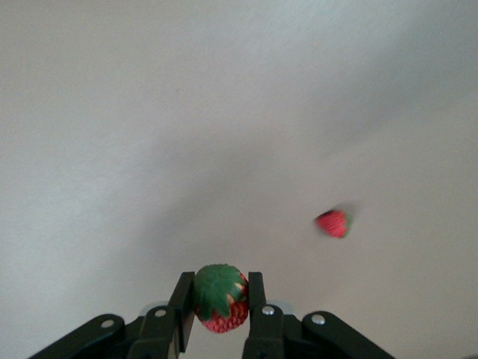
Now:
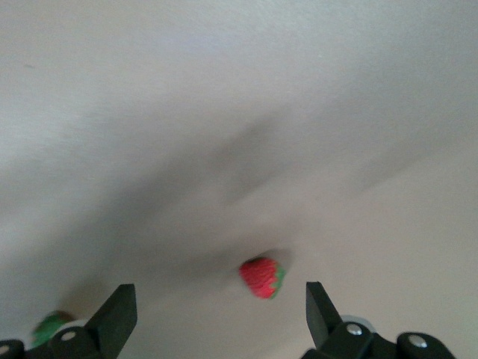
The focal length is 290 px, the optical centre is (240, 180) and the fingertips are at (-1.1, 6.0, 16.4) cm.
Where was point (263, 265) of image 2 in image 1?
[334, 215]
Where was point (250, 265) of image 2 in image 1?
[325, 216]
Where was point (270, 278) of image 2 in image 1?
[341, 223]
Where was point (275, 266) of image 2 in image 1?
[344, 215]
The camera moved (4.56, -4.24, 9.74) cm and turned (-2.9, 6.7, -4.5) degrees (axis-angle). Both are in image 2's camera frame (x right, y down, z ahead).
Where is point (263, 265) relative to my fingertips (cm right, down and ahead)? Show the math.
In image 1: (334, 215)
Lens distortion: small
With the camera's turn undone = (334, 215) rotated by (2.9, -6.7, 4.5) degrees = (295, 205)
Disparity in y = 205 - 265 = -60 px
Pixels from centre = 205 - 180 = 25 px
Depth = (focal length · move down - pixels from centre · move ahead) / disparity = (290 · (-4.24) - 25 · 9.74) / (-60) = (-1229.6 - 243.5) / (-60) = -1473.1 / (-60) = 24.6 cm
Right of the camera = (x - centre x) · depth / focal length = (263 - 240) · 24.6 / 290 = 2.0 cm
Down from the camera = (y - centre y) · depth / focal length = (265 - 180) · 24.6 / 290 = 7.2 cm
Offset = (right, down, depth) - fingertips = (2.0, 7.2, 24.6) - (-1.1, 6.0, 16.4) = (3.1, 1.2, 8.2) cm
Is that point where the fingertips would close? no
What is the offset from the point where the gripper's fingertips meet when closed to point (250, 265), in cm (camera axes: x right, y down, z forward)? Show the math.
In image 1: (325, 216)
Lens distortion: small
With the camera's turn undone = (325, 216) rotated by (2.9, -6.7, 4.5) degrees = (287, 205)
Disparity in y = 205 - 265 = -60 px
Pixels from centre = 205 - 180 = 25 px
Depth = (focal length · move down - pixels from centre · move ahead) / disparity = (290 · (-4.24) - 25 · 9.74) / (-60) = (-1229.6 - 243.5) / (-60) = -1473.1 / (-60) = 24.6 cm
Right of the camera = (x - centre x) · depth / focal length = (250 - 240) · 24.6 / 290 = 0.8 cm
Down from the camera = (y - centre y) · depth / focal length = (265 - 180) · 24.6 / 290 = 7.2 cm
Offset = (right, down, depth) - fingertips = (0.8, 7.2, 24.6) - (-1.1, 6.0, 16.4) = (1.9, 1.2, 8.2) cm
Is that point where the fingertips would close? no
